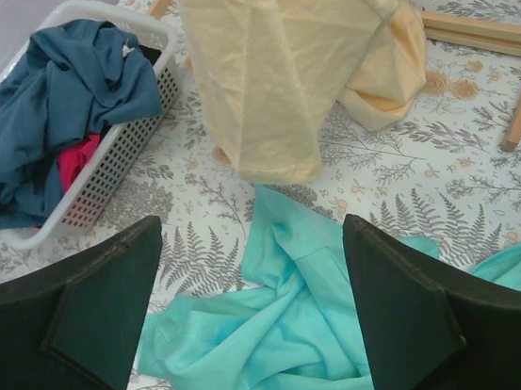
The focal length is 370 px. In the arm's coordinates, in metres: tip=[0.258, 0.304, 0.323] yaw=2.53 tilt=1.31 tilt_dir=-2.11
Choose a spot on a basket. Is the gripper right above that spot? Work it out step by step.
Basket: at (76, 214)
Going straight down, the gripper lands at: (326, 295)
Offset right in the picture ≈ -0.311 m
Offset up in the picture ≈ 0.109 m
Picture right, in the arm's axes = (cos(yaw), sin(yaw)) = (cos(2.53), sin(2.53)) = (-0.819, 0.574)
Picture up, in the arm's axes = (-sin(yaw), cos(yaw)) = (-0.574, -0.819)
Move = offset right × picture right + offset up × picture up = -0.311 × (-0.819, 0.574) + 0.109 × (-0.574, -0.819) = (0.192, -0.268) m
Target = tip + move = (0.258, 0.304) + (0.192, -0.268) = (0.450, 0.036) m
Distance to move = √(0.192² + (-0.268)²) = 0.330 m
Lined up (within 0.02 m)? 0.330 ≥ 0.02, so no
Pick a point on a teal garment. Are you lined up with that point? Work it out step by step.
Teal garment: at (284, 339)
Going straight down, the gripper lands at: (326, 295)
Offset right in the picture ≈ -0.049 m
Offset up in the picture ≈ -0.039 m
Picture right, in the arm's axes = (cos(yaw), sin(yaw)) = (cos(2.53), sin(2.53)) = (-0.819, 0.574)
Picture up, in the arm's axes = (-sin(yaw), cos(yaw)) = (-0.574, -0.819)
Move = offset right × picture right + offset up × picture up = -0.049 × (-0.819, 0.574) + (-0.039) × (-0.574, -0.819) = (0.063, 0.004) m
Target = tip + move = (0.258, 0.304) + (0.063, 0.004) = (0.321, 0.308) m
Distance to move = √(0.063² + 0.004²) = 0.063 m
Lined up (within 0.02 m)? 0.063 ≥ 0.02, so no
